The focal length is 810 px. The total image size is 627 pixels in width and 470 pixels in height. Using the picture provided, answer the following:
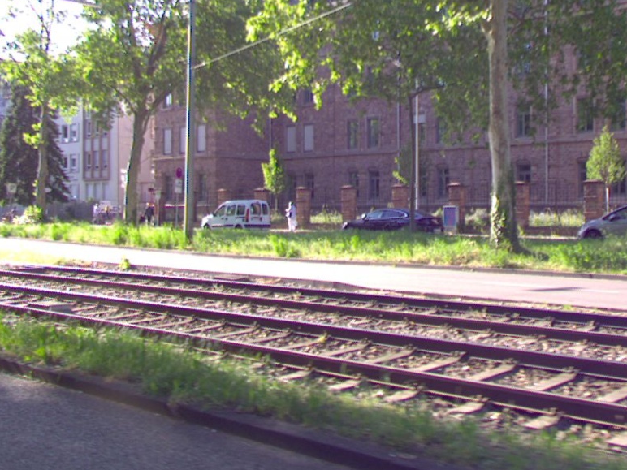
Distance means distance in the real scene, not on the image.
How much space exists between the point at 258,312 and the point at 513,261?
1014 cm

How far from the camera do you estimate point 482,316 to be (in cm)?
1143

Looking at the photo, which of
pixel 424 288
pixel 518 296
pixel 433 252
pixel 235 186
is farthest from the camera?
pixel 235 186

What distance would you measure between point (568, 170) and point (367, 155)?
16.5m

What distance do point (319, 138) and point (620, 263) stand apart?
46.2 meters

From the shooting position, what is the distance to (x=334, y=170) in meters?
62.4

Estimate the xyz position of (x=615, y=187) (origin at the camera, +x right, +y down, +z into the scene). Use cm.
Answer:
(1547, -235, 4023)

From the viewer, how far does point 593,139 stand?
46.7 meters

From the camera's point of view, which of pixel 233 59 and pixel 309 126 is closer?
pixel 233 59

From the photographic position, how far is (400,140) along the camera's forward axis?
57.5 m

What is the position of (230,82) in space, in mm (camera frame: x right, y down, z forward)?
(-4084, -7416, 40464)

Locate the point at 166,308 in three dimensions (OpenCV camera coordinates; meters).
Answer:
(-2.09, 1.02, 12.04)

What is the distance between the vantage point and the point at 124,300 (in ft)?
47.5

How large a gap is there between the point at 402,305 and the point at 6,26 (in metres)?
46.5

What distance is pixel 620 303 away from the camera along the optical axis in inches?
495

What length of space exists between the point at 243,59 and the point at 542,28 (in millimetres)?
18259

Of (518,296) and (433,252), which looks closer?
(518,296)

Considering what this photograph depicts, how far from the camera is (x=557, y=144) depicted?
48477 millimetres

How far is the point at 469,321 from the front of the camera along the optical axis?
395 inches

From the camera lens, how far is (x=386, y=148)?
58.5 m

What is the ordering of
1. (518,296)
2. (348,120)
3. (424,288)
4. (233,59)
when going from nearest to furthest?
(518,296)
(424,288)
(233,59)
(348,120)

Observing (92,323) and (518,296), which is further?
(518,296)

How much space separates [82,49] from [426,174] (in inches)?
839
